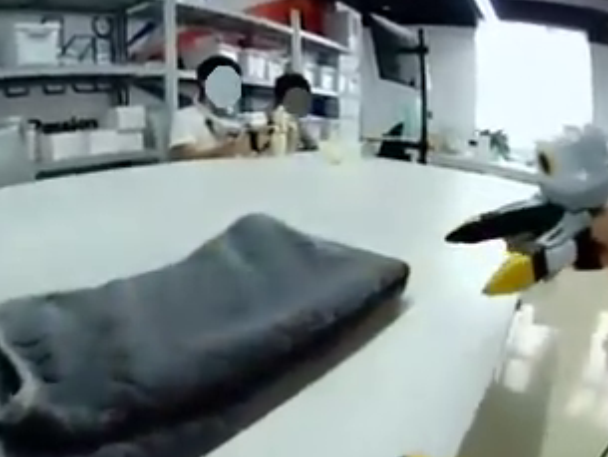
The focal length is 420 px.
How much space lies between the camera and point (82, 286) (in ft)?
1.18

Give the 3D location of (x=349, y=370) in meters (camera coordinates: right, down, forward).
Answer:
(0.034, 0.094, 0.273)

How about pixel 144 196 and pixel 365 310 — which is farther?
pixel 144 196

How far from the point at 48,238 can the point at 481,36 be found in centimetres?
616.0

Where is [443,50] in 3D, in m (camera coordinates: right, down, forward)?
(2.166, -2.558, 5.521)

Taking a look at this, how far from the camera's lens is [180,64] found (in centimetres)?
320.5

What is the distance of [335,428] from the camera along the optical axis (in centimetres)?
21.4

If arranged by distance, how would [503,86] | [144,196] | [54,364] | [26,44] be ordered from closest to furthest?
[54,364] → [144,196] → [26,44] → [503,86]

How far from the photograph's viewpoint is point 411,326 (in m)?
0.34

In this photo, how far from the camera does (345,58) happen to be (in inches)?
205.39

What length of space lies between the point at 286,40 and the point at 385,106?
197.7 centimetres

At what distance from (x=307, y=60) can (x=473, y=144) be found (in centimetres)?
235.9

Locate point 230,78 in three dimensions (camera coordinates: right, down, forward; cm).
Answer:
(-32.9, -73.7, 194.7)

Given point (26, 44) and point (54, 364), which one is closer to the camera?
point (54, 364)

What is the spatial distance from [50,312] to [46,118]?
284.7 centimetres

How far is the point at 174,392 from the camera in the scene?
0.591 feet

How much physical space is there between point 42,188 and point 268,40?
12.672 feet

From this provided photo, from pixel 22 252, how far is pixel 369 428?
1.523ft

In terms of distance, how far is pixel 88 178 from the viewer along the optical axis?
105.6cm

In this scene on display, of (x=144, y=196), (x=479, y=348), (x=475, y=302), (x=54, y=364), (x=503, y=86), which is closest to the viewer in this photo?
(x=54, y=364)

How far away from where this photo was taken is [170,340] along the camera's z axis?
0.22 meters

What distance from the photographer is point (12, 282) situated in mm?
353
